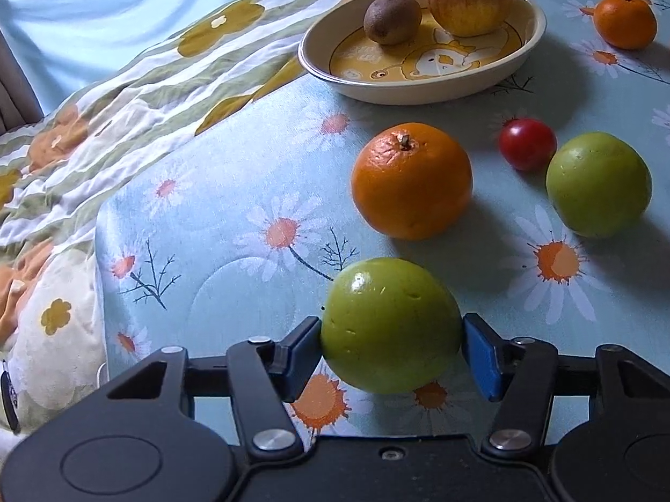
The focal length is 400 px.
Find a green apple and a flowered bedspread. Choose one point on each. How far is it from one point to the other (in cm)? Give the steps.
Green apple: pixel (391, 323), depth ≈ 12.8 cm
Flowered bedspread: pixel (236, 52), depth ≈ 81.6 cm
Difference across the image ≈ 58.1 cm
Depth difference = 81.6 − 12.8 = 68.8 cm
Total distance = √(difference across the image² + depth difference²) = √(58.1² + 68.8²) = 90.1 cm
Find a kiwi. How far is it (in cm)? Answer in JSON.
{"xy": [391, 20], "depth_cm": 30.1}
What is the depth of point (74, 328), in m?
0.449
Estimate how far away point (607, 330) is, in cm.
16.3
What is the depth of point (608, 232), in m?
0.169
